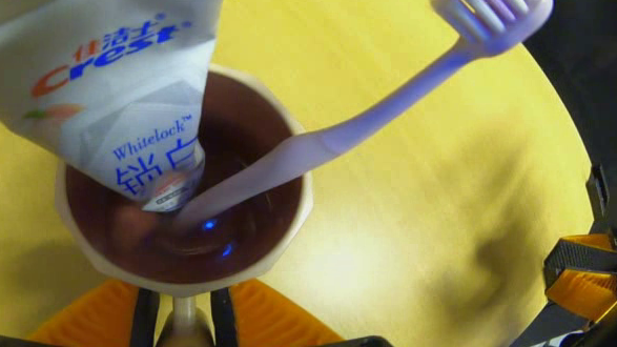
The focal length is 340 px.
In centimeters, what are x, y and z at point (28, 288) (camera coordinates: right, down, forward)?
(-17.3, 10.1, 15.7)

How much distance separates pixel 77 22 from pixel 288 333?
0.344 feet

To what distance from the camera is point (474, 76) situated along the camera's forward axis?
0.34m

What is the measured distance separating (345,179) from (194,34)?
0.695 ft

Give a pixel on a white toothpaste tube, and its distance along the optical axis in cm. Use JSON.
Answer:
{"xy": [106, 47], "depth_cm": 4.2}

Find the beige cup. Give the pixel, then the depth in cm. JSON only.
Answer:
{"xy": [106, 258], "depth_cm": 7.8}

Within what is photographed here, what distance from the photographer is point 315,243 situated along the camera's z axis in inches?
9.32

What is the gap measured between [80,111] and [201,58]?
0.03m

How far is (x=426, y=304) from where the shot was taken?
0.27 meters

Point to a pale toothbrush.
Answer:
(357, 121)

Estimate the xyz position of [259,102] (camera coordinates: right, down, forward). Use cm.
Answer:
(-1.5, -2.5, 10.2)

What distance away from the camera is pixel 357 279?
0.24 m

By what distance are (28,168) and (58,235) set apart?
0.06 m

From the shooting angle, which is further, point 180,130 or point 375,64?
point 375,64

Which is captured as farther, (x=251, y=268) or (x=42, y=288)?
(x=42, y=288)

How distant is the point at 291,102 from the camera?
0.26 m

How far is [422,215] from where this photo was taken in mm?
277

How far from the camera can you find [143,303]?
10.1 centimetres

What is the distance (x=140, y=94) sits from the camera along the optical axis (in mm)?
56
